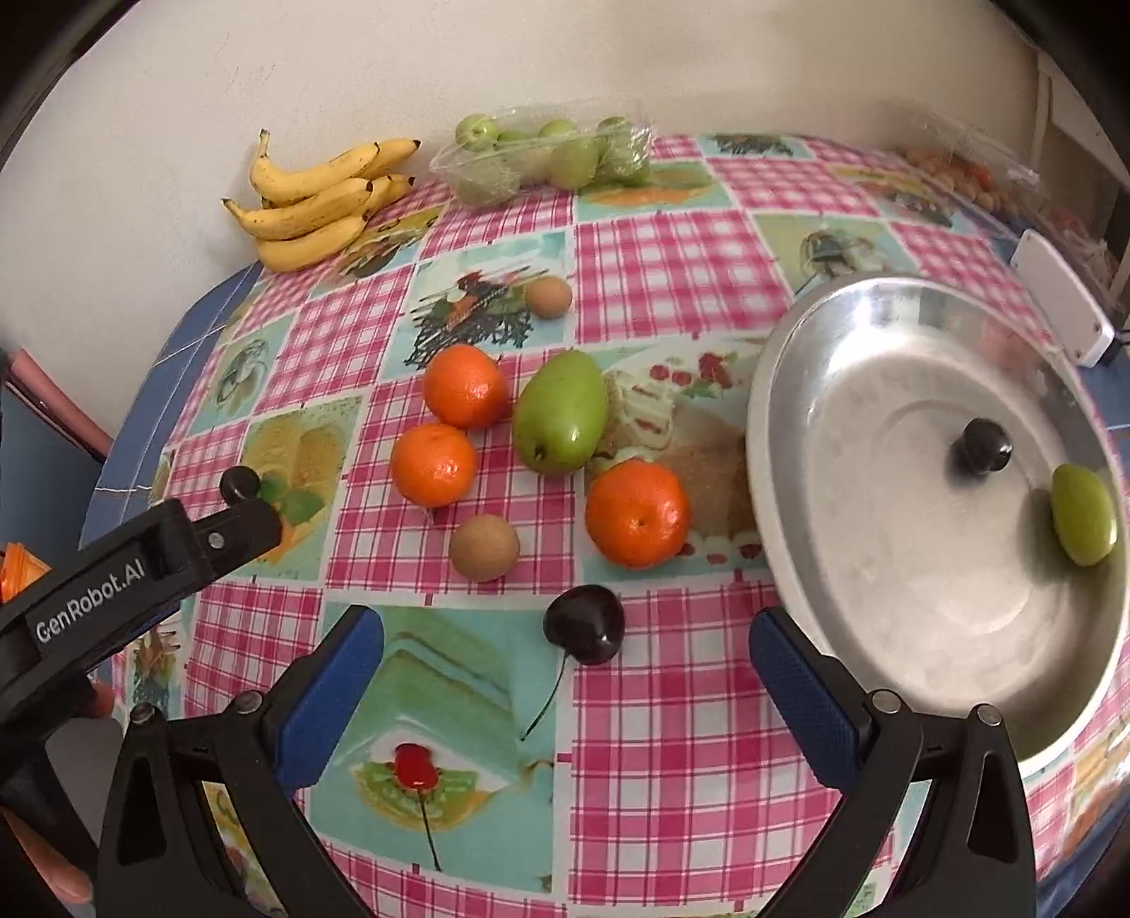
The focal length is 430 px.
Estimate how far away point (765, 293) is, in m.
0.21
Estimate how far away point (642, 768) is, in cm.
12.5
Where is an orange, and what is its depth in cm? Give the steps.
Location: (637, 511)
Endpoints: (613, 467), (661, 562)
Span in pixels = √((661 - 613)² + (562 - 467)²) = 106 px
Real span ≈ 3.6 cm
Distance from the camera = focal length · real span / span in pixels = 430 · 3.6 / 106 = 14.6 cm
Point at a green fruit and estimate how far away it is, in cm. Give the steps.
Location: (563, 406)
Endpoints: (521, 394), (602, 432)
Span in pixels = √((602 - 521)² + (432 - 394)²) = 89 px
Real span ≈ 3.5 cm
Distance from the camera = focal length · real span / span in pixels = 430 · 3.5 / 89 = 16.9 cm
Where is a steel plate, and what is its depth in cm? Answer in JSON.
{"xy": [853, 358], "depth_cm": 17.0}
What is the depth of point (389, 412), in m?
0.23
